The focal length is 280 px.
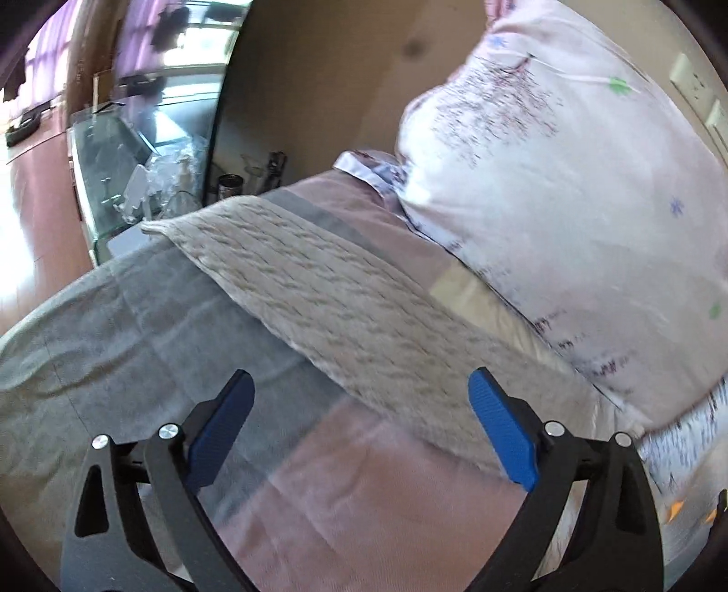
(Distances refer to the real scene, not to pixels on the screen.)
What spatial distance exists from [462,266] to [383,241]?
0.079m

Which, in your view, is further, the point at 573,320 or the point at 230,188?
the point at 230,188

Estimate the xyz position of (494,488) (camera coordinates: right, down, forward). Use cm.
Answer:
(7.9, 11.5, 12.9)

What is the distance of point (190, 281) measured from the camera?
0.440 ft

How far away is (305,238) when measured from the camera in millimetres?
180

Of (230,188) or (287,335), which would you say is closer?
(287,335)

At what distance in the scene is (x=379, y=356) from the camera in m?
0.151

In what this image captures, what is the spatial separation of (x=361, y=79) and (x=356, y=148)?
0.114 m

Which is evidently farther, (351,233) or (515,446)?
(351,233)

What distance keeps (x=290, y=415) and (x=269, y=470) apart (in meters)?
0.028

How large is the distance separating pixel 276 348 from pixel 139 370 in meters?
0.072

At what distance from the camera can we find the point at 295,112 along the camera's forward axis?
38.4 cm

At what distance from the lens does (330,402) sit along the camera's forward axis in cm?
12.9

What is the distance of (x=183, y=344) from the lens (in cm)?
11.3

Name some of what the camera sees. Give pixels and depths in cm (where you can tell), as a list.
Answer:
- wall socket (692, 82)
- large pink floral pillow (568, 191): 15.6 cm
- bedspread (136, 327): 10.5 cm
- glass-topped side table (102, 155)
- beige cable-knit garment (346, 305)

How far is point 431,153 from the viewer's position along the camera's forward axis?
0.715 ft

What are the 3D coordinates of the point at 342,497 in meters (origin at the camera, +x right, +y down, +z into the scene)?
(-0.010, 0.088, 0.102)

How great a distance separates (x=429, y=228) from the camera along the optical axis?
239 millimetres
